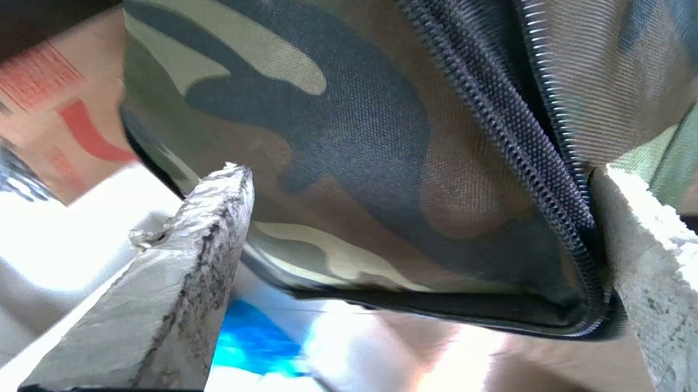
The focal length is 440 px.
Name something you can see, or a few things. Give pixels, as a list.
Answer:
- zipper track [522, 140]

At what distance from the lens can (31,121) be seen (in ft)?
1.50

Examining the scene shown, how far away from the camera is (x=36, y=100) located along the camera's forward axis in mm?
462

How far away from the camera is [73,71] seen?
48.1 centimetres

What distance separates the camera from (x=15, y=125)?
0.45 m

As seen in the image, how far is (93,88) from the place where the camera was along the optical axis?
0.49 meters
